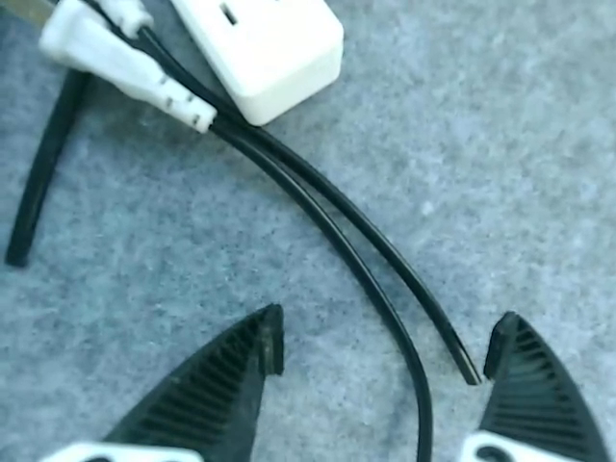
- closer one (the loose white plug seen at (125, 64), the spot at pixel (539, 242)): the loose white plug seen at (125, 64)
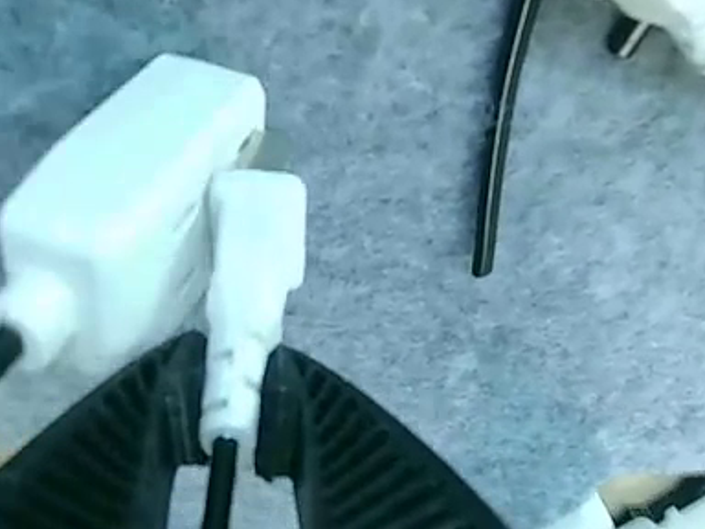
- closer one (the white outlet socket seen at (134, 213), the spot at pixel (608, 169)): the white outlet socket seen at (134, 213)
